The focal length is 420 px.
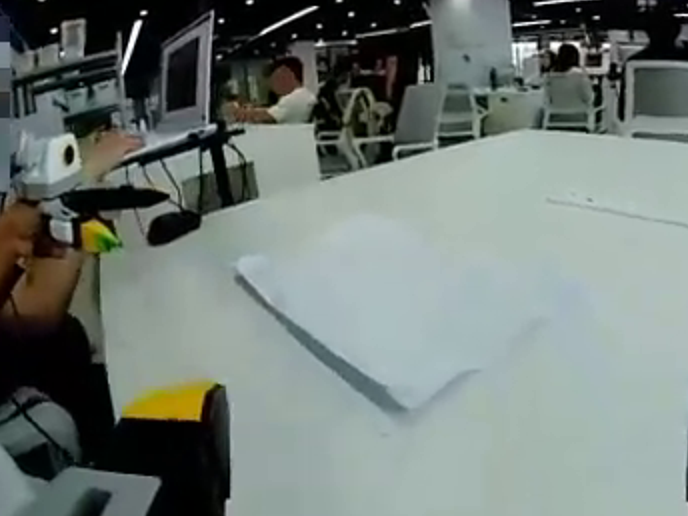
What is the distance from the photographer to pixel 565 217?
0.468 metres

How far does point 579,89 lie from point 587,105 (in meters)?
0.164

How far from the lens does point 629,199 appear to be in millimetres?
479

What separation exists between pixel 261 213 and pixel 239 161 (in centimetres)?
158.9

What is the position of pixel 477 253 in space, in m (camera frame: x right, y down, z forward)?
(0.138, -0.004, 0.423)

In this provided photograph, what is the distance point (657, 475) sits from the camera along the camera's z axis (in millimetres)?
143

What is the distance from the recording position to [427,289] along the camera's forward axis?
14.68 inches

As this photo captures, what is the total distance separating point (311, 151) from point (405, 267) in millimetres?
2072

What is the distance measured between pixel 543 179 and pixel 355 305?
45.8 cm

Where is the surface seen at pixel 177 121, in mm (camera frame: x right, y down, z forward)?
(-421, -307, 930)

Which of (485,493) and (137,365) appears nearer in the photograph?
(485,493)

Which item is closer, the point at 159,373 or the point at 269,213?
the point at 159,373

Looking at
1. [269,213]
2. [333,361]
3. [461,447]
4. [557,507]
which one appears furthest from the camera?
[269,213]

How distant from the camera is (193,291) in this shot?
456 mm

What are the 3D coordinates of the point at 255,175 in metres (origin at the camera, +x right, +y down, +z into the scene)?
(-0.490, -0.427, 2.208)

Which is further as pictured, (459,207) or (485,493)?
(459,207)

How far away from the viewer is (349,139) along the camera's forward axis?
8.955ft

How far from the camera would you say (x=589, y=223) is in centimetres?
43.4

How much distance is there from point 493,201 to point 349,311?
324mm

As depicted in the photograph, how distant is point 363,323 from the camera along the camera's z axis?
33.8 centimetres

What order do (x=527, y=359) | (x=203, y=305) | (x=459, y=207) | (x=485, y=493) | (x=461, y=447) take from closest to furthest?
(x=485, y=493)
(x=461, y=447)
(x=527, y=359)
(x=203, y=305)
(x=459, y=207)

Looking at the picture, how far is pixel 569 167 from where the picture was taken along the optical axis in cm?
69.1

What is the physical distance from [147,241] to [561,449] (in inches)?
25.64
